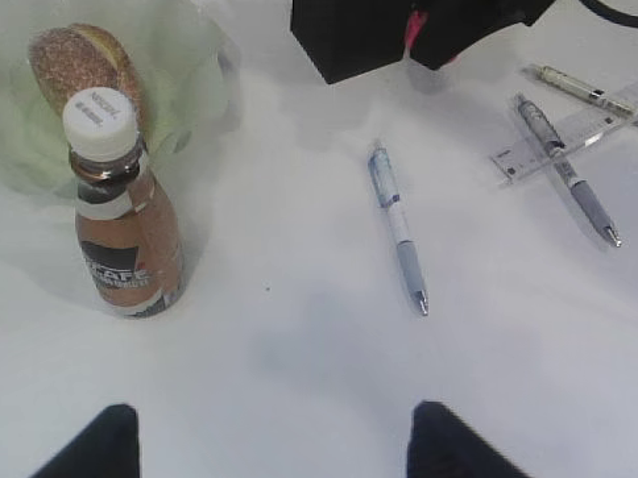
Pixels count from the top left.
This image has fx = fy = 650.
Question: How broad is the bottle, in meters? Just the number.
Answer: 0.05

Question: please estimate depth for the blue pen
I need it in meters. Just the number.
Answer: 0.48

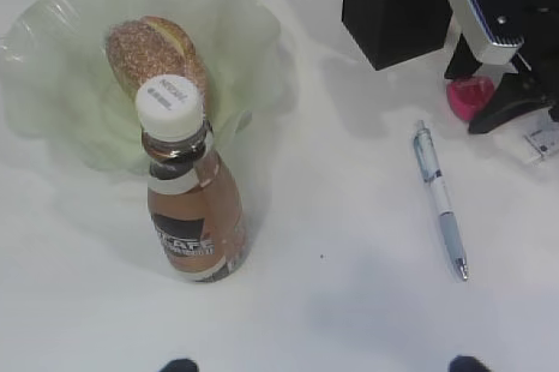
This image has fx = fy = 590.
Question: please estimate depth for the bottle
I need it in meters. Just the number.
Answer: 0.34

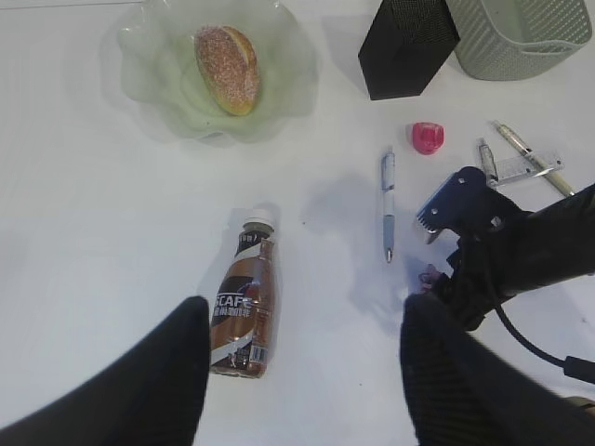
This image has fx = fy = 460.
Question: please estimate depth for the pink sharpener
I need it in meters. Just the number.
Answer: 0.57

